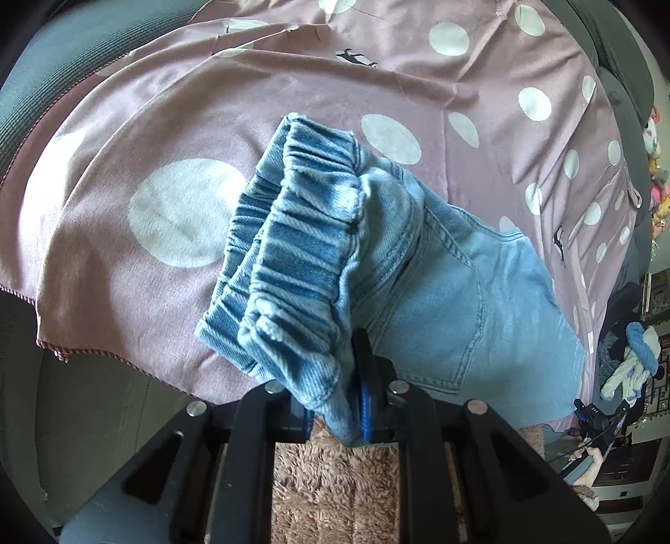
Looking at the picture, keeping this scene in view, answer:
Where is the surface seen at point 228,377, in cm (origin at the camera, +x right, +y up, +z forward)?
(-5.5, -5.3, 11.8)

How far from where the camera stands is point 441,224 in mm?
162

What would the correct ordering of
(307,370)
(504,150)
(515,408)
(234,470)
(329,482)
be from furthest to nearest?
(504,150) → (515,408) → (329,482) → (307,370) → (234,470)

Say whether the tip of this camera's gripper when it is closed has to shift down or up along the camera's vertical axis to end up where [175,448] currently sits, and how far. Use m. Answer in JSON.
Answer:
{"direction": "down", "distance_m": 0.017}

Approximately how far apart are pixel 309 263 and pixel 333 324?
2.2 cm

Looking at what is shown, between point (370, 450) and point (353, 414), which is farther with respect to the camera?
point (370, 450)

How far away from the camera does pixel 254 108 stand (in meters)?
0.159

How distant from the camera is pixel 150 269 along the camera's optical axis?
10.6 centimetres

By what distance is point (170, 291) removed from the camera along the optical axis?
0.109 m

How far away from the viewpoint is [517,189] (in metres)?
0.355

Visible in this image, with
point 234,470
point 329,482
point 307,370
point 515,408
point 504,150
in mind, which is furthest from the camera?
point 504,150

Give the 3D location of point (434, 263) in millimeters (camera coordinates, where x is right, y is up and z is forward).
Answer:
(64, 7, 157)

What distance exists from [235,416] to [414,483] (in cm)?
5.2

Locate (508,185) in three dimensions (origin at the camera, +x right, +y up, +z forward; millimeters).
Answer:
(283, 144, 333)

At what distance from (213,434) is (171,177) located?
131mm

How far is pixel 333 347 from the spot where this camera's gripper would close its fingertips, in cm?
4.6

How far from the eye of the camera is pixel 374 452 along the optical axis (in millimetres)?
118

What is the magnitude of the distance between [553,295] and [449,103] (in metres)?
0.322

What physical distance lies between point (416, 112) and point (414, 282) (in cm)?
24.3

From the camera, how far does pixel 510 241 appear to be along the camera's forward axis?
23.5 cm

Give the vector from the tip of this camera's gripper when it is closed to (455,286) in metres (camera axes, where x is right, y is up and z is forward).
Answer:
(0.084, 0.026, 0.035)

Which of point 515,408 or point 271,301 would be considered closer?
point 271,301

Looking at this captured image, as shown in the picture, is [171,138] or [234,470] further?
[171,138]

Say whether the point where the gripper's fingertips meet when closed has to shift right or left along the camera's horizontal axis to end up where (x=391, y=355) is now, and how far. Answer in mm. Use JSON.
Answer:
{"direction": "right", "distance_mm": 32}

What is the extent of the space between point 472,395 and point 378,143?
0.226 m

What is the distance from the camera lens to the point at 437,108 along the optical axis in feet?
0.973

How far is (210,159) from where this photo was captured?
13.2cm
